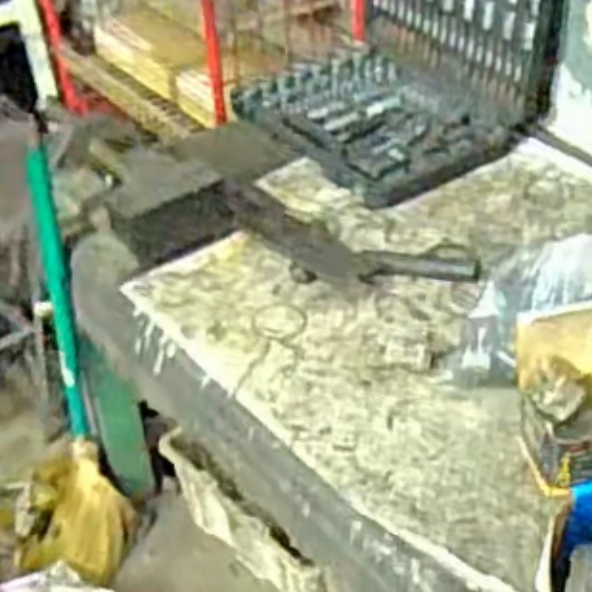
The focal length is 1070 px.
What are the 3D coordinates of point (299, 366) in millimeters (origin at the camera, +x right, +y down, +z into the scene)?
(6, 87, 1303)

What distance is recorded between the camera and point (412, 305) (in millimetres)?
1376

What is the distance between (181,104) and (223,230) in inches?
27.66

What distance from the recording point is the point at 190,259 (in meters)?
1.477

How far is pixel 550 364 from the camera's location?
1108mm

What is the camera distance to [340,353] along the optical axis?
1.318 m

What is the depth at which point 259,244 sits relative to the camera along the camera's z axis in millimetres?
1491

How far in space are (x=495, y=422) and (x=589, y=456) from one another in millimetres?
165

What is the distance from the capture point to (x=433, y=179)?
1574mm

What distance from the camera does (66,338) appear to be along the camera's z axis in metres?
1.633

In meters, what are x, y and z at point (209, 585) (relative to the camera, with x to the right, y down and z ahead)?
(-0.142, 0.476, 1.747)

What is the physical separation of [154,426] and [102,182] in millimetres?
404

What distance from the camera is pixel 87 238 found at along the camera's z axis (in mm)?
1525

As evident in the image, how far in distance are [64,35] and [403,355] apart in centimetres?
135.1

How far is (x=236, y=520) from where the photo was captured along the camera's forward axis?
153.4 centimetres

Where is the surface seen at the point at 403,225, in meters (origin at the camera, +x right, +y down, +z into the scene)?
(0.150, -0.097, 1.491)
